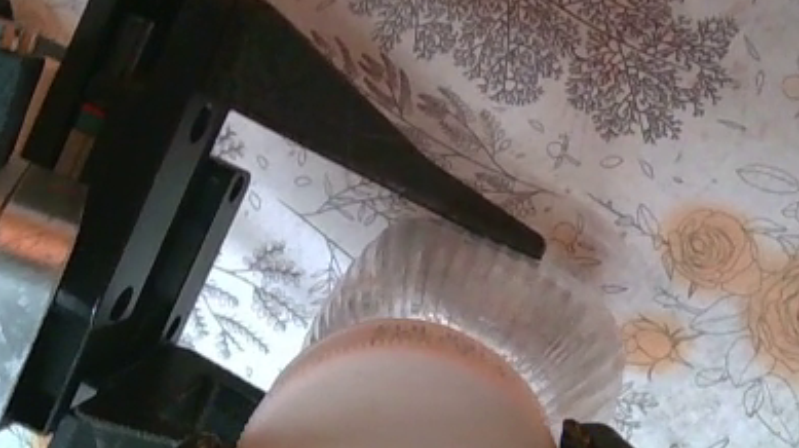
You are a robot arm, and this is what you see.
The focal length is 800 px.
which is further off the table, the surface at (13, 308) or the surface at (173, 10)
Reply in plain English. The surface at (13, 308) is higher.
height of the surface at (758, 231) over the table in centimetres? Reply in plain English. Its height is 0.0 centimeters.
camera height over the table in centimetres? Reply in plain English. It's 29.3 centimeters up.
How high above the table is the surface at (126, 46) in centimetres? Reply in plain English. It's 15.1 centimeters up.
